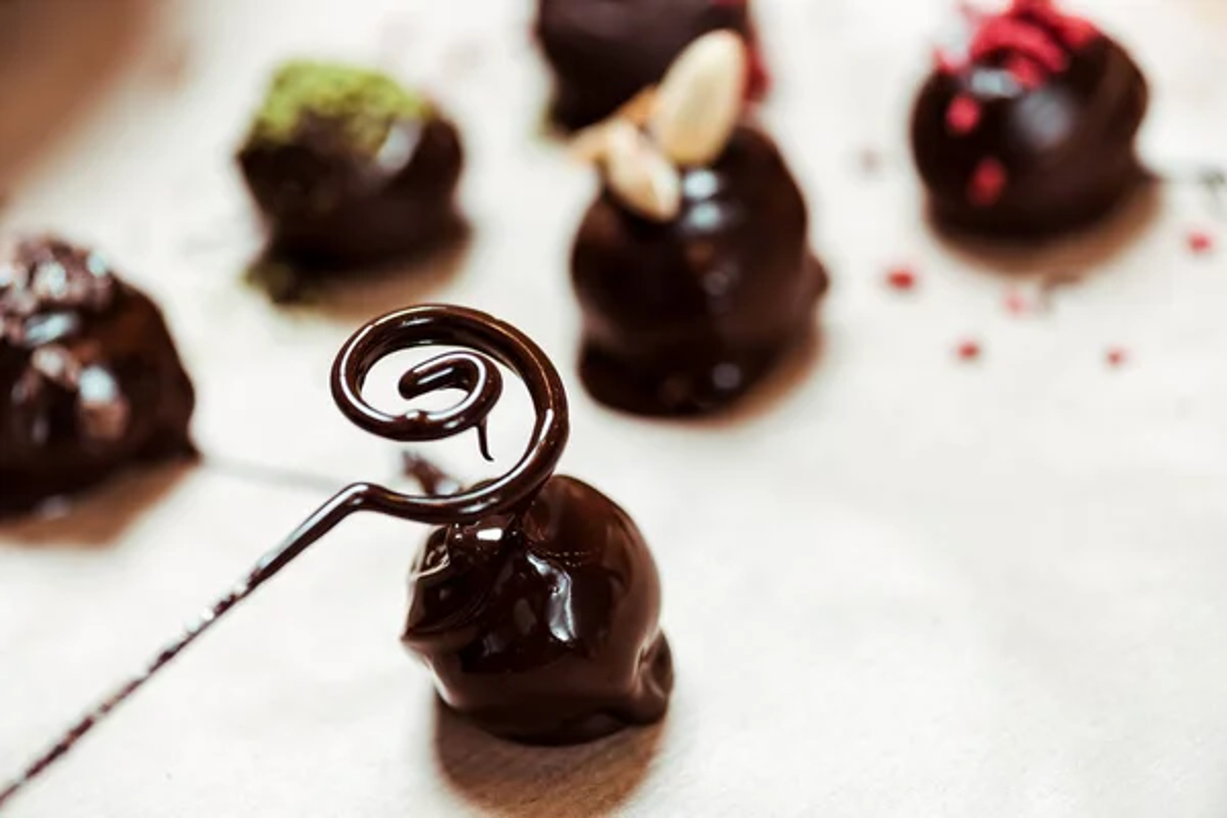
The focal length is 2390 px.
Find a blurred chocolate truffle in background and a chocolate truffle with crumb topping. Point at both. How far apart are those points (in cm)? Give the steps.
Blurred chocolate truffle in background: at (690, 246), depth ≈ 28.9 cm
Chocolate truffle with crumb topping: at (350, 166), depth ≈ 31.8 cm
Difference across the image ≈ 4.6 cm
Depth difference = 31.8 − 28.9 = 2.9 cm
Straight-line distance = √(difference across the image² + depth difference²) = √(4.6² + 2.9²) = 5.4 cm
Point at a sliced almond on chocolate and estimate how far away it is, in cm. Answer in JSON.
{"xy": [702, 99], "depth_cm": 28.9}
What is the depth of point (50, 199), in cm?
34.6
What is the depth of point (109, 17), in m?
0.380
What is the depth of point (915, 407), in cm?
29.8
